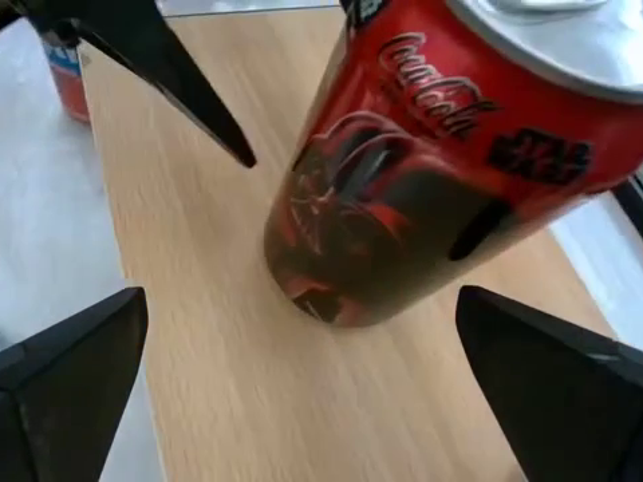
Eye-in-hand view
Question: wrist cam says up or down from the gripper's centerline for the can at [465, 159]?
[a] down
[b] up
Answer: [b] up

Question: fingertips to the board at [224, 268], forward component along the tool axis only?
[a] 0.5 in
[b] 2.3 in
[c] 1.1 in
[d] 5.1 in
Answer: [b] 2.3 in

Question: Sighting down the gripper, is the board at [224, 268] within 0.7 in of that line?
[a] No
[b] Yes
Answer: [a] No

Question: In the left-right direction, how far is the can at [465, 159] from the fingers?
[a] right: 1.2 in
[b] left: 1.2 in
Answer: [a] right: 1.2 in

